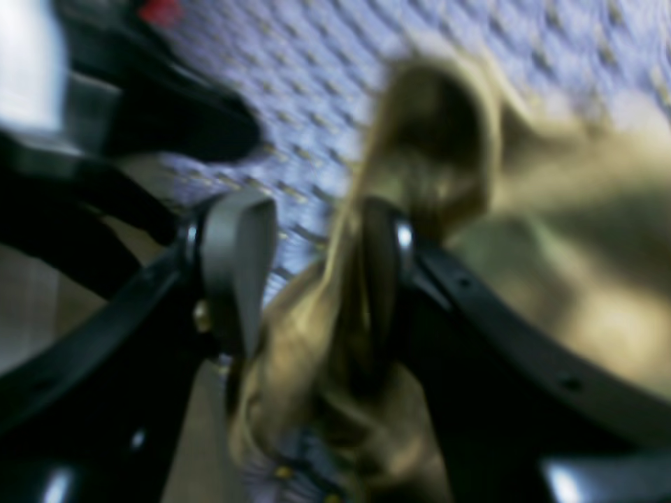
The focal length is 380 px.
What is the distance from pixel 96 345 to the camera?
0.063m

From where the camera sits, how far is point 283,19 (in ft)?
1.029

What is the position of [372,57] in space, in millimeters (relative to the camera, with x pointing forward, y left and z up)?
(263, -24, 132)

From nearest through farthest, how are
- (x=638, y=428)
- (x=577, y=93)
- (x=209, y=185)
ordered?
(x=638, y=428), (x=577, y=93), (x=209, y=185)

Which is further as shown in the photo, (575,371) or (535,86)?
(535,86)

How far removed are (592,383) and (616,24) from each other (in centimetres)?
23.3

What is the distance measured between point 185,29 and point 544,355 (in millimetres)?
422

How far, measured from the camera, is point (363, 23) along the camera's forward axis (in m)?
0.278

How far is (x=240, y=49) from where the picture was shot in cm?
32.1

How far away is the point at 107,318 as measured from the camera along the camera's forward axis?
6.9cm

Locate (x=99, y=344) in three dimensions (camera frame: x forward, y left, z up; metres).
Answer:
(0.063, 0.041, -0.016)

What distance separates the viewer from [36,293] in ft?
4.680

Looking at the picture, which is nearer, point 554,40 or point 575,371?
point 575,371

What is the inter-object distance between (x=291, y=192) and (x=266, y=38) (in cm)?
15.6

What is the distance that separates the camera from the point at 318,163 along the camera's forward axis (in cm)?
24.7

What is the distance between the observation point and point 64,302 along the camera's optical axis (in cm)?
146.9

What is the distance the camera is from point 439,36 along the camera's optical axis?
25.0 cm

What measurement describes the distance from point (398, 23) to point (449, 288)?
9.79 inches

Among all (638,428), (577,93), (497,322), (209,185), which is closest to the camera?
(638,428)

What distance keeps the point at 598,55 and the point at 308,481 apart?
0.256 m

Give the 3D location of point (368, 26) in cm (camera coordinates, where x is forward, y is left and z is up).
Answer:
(27.5, -2.3, 16.0)

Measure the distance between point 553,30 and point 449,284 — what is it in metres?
0.215
